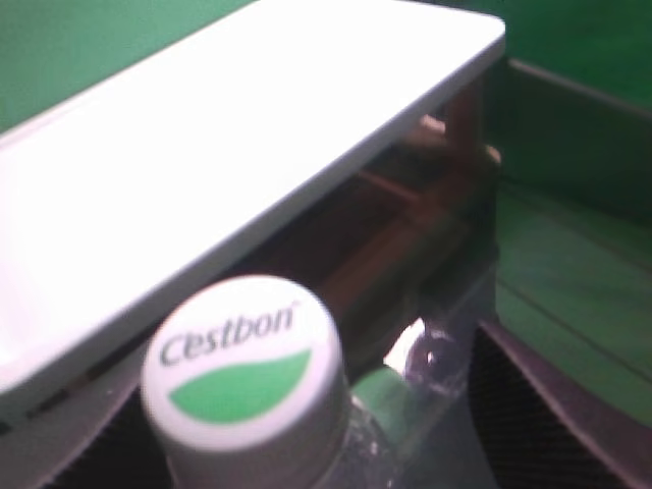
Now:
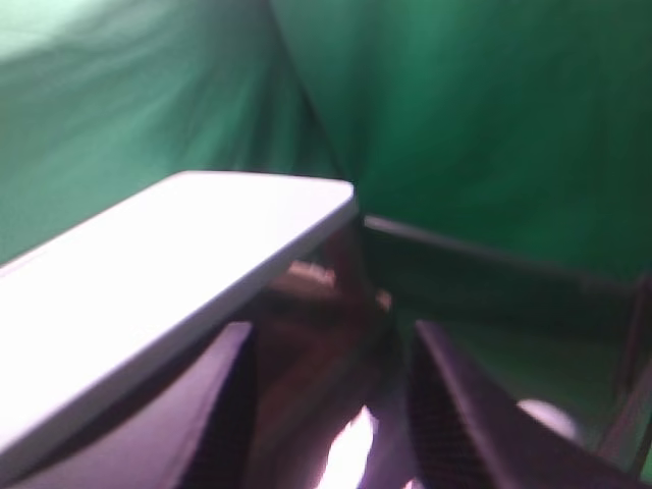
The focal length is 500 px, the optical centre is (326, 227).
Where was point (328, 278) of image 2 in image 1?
[442, 125]
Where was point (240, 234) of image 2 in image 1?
[375, 71]
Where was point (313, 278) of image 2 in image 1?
[425, 126]
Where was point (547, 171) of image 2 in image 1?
out of view
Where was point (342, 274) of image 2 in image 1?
[458, 124]
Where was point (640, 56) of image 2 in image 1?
out of view
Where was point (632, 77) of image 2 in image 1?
out of view
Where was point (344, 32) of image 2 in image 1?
out of view
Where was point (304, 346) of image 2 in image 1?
[414, 187]
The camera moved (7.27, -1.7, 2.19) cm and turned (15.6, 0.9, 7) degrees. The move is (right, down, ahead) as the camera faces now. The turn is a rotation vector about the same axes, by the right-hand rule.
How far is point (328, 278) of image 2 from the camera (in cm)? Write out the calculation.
Match in image 1: (442, 125)
Lens distortion: small
Corrected for the turn = (442, 125) rotated by (-15.6, -0.9, -7) degrees = (427, 250)
Shift in x = 427 - 328 = 99 px
Pixels from centre = 427 - 326 = 101 px
Depth = (focal length * move right - pixels from centre * move ahead) / shift = (500 * 7.27 - 101 * 2.19) / 99 = (3635 - 221.19) / 99 = 3413.81 / 99 = 34.5 cm
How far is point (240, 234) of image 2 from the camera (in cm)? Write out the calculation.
Match in image 1: (375, 71)
Lens distortion: small
Corrected for the turn = (375, 71) rotated by (-15.6, -0.9, -7) degrees = (355, 208)
Shift in x = 355 - 240 = 115 px
Pixels from centre = 355 - 326 = 29 px
Depth = (focal length * move right - pixels from centre * move ahead) / shift = (500 * 7.27 - 29 * 2.19) / 115 = (3635 - 63.51) / 115 = 3571.49 / 115 = 31.1 cm
